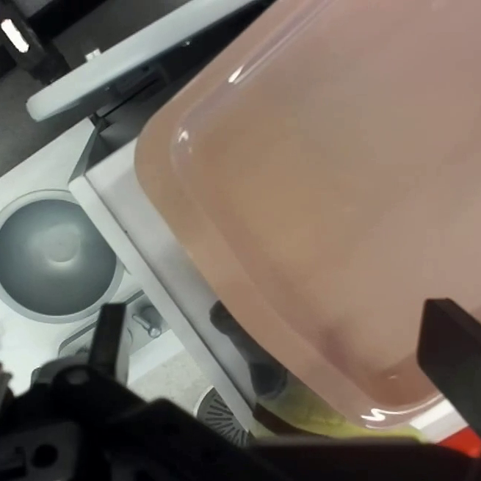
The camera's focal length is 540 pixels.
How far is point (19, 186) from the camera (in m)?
0.605
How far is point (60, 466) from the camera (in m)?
0.115
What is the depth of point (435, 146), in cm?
18.0
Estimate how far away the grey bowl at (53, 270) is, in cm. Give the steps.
Physical size ≈ 15.8 cm
Opposite edges: (6, 206), (86, 316)
Apparent size = √((86 - 6)² + (316 - 206)²) = 136 px
Depth = focal length × physical size / apparent size = 540 × 15.8 / 136 = 62.7 cm
